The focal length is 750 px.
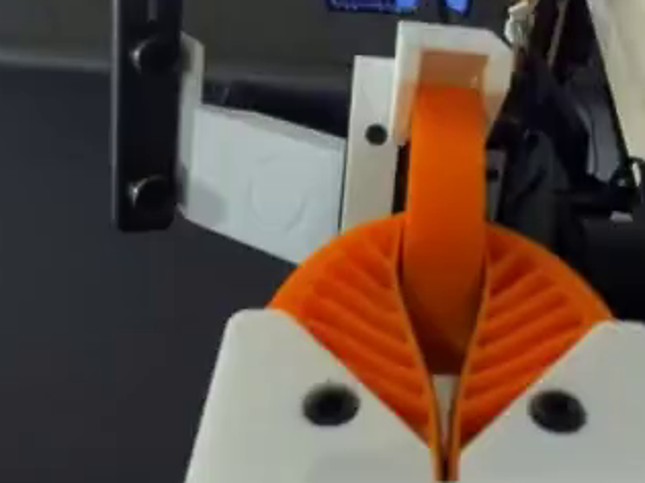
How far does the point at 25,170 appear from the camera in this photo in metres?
3.576

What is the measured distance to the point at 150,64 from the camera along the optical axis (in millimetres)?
336

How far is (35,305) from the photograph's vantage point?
3073mm

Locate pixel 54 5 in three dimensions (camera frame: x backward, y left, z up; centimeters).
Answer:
(-389.6, 133.3, 119.2)

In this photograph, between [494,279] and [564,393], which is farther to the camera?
[494,279]

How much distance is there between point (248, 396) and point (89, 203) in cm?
347.6

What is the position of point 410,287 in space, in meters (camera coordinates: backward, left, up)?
(-0.174, -0.021, -0.011)

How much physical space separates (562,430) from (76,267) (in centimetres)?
325.1

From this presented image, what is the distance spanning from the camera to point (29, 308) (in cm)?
306.4

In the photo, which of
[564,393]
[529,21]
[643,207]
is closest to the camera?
[564,393]

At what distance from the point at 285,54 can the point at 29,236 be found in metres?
1.653

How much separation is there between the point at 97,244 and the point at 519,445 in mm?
3325

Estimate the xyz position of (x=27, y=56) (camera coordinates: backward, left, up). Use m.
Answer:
(-4.018, 1.499, 0.958)

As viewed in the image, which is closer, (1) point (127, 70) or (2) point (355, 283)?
(2) point (355, 283)

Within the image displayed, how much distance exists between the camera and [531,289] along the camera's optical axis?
16.3 cm

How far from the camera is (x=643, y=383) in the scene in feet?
0.446

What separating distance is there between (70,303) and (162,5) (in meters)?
2.915

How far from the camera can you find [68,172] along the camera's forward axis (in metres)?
3.586

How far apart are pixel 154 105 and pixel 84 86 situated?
12.828 feet

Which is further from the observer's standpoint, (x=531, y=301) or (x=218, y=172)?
(x=218, y=172)

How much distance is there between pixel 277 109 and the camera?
360 millimetres

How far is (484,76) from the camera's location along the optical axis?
7.94 inches

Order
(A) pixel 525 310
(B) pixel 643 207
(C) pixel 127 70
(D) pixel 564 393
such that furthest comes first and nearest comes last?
(B) pixel 643 207 → (C) pixel 127 70 → (A) pixel 525 310 → (D) pixel 564 393
